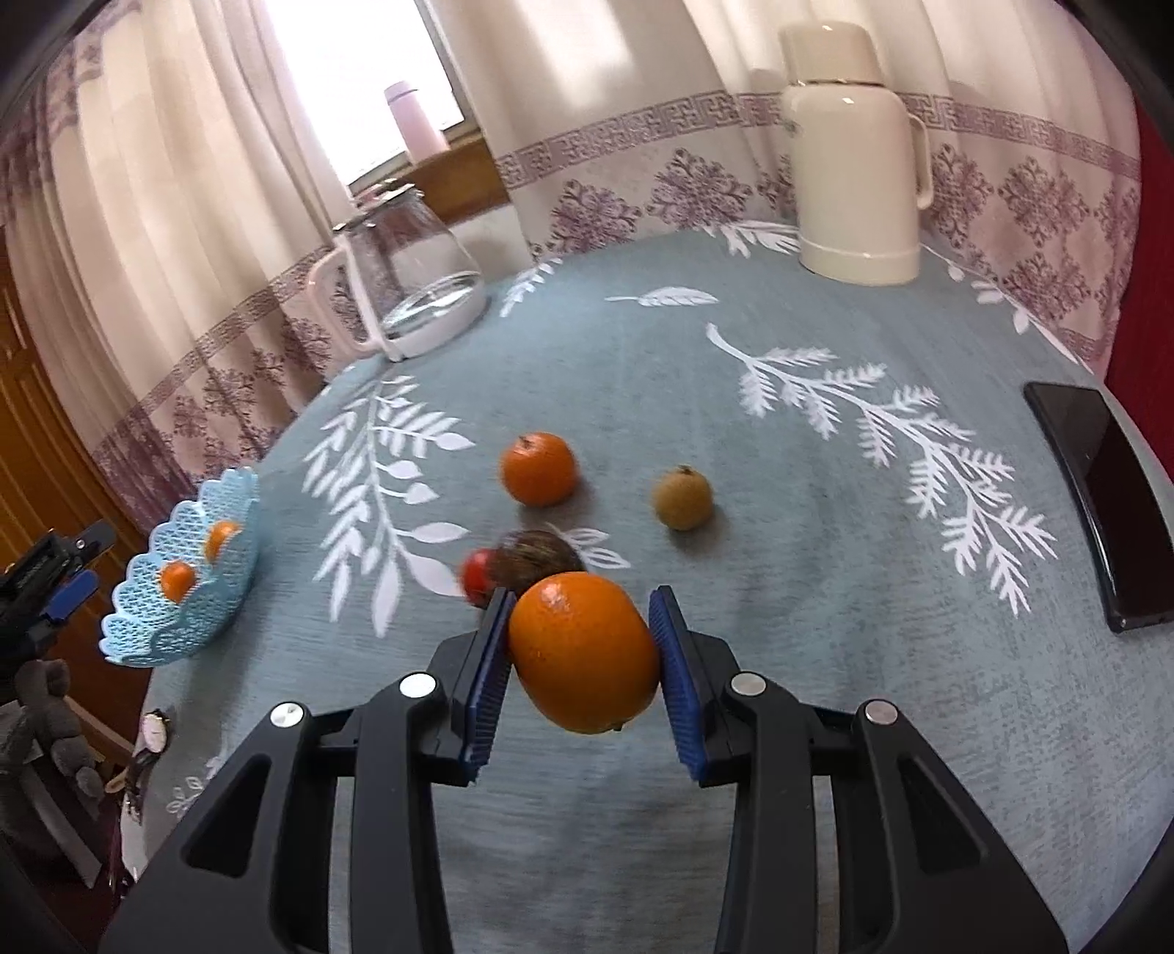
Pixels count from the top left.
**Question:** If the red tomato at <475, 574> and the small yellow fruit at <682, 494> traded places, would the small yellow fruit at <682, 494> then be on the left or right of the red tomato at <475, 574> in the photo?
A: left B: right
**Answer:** A

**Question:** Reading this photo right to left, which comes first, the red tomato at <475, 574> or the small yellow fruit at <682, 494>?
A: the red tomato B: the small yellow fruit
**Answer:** B

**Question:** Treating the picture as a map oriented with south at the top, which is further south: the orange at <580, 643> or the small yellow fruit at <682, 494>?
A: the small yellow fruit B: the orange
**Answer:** A

